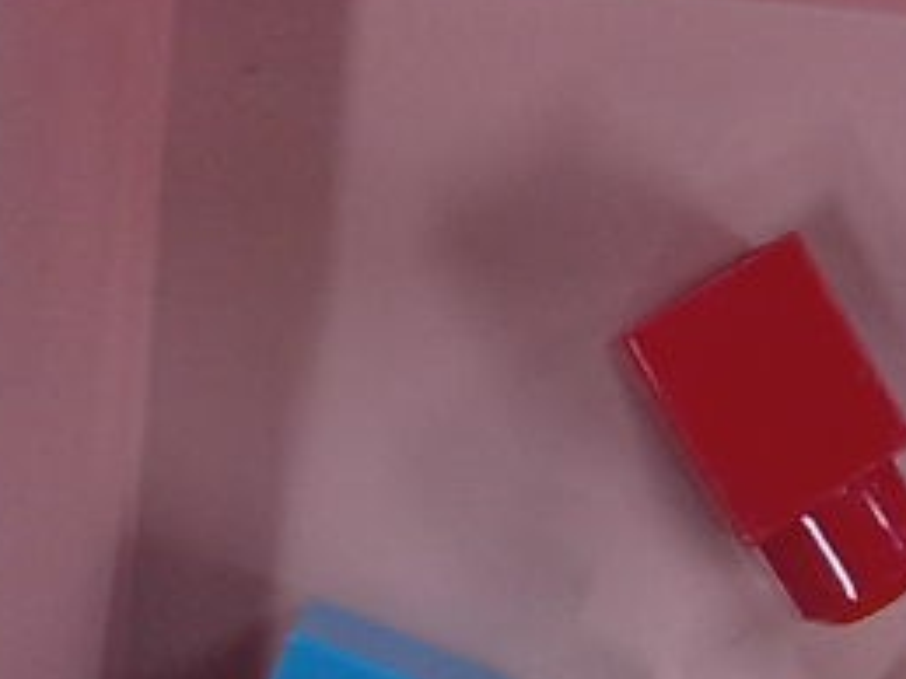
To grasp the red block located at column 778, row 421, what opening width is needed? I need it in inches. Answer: 1.4 inches
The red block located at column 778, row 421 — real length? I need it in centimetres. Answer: 6.3 centimetres
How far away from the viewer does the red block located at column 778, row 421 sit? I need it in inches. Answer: 10.7 inches
